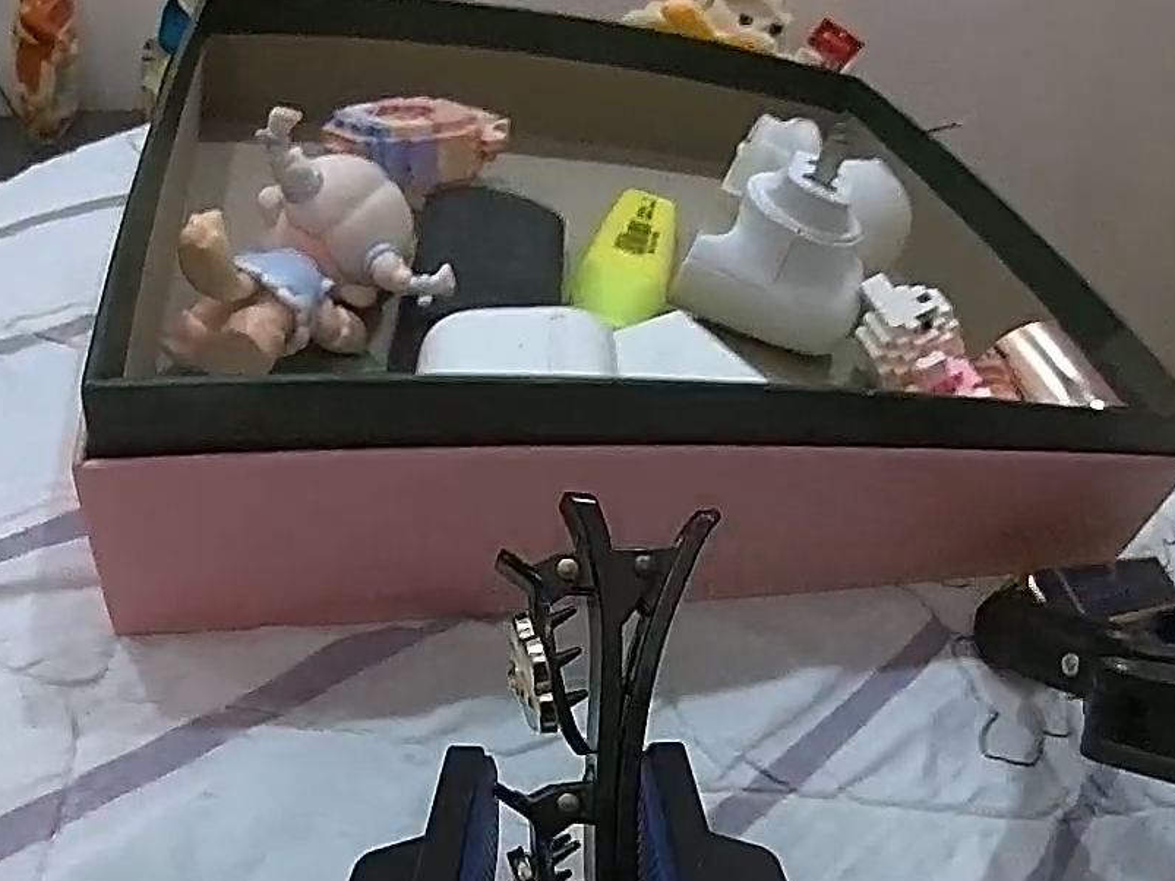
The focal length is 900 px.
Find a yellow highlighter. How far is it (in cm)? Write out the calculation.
Position in the image: (621, 281)
Endpoints: (584, 251), (672, 266)
Span in the image = √((672 - 584)² + (266 - 251)²) = 89 px
True span ≈ 2.6 cm
Depth = focal length · true span / span in the image = 900 · 2.6 / 89 = 26.3 cm
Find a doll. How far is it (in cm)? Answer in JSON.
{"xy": [337, 223], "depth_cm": 20.7}
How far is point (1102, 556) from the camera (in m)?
0.24
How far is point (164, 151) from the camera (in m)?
0.20
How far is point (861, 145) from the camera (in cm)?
35.5
